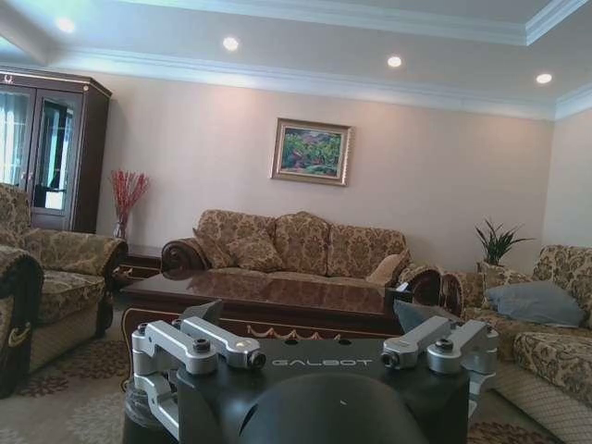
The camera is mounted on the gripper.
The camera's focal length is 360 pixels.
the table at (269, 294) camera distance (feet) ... 6
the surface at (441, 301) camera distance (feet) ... 9
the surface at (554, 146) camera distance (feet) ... 13
